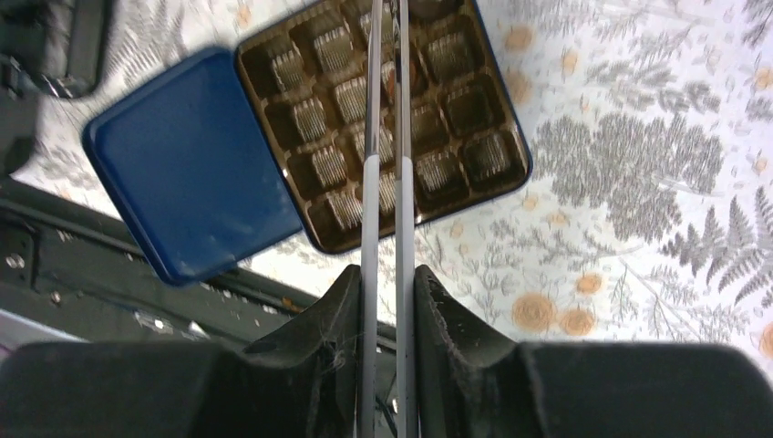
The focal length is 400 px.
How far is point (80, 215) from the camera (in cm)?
41.7
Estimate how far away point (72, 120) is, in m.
0.390
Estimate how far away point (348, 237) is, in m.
0.334
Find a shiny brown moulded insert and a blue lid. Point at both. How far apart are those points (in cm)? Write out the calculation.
Shiny brown moulded insert: at (302, 61), depth ≈ 31.8 cm
Blue lid: at (178, 151), depth ≈ 38.2 cm
Offset in the image plane ≈ 14.8 cm
Depth offset = 38.2 - 31.8 = 6.4 cm
Total distance = √(offset in the image plane² + depth offset²) = √(14.8² + 6.4²) = 16.1 cm
